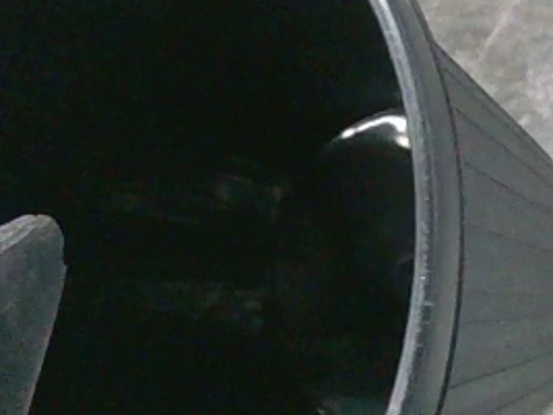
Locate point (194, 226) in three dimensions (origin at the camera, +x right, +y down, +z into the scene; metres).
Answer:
(-0.038, 0.008, 0.431)

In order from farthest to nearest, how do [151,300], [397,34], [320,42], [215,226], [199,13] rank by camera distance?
[215,226] > [151,300] > [320,42] > [199,13] > [397,34]

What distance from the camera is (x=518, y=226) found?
290 millimetres

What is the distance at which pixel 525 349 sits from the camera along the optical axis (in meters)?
0.314

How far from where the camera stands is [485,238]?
0.804 feet

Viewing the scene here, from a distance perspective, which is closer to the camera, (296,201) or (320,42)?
(320,42)

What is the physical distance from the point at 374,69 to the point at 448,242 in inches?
9.04

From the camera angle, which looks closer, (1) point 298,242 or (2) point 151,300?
(2) point 151,300

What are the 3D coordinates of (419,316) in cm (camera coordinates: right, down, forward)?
(2.9, 2.2, 18.0)

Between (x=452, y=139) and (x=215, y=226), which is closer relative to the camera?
(x=452, y=139)

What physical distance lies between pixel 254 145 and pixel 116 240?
0.277 feet

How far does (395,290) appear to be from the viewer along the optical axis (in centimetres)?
43.7

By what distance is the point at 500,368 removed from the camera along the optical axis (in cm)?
28.4

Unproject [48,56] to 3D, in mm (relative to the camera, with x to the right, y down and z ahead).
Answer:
(-84, -57, 339)

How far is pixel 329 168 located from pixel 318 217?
0.026 metres

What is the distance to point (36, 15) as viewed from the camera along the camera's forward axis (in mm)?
322

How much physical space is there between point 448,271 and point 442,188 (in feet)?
0.056

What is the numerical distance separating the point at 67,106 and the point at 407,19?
0.199m

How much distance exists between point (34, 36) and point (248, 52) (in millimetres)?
91

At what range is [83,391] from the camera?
36.5 centimetres

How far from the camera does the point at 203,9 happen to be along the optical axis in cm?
34.4

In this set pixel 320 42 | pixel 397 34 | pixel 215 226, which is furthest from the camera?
pixel 215 226

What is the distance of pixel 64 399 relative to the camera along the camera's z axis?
356mm
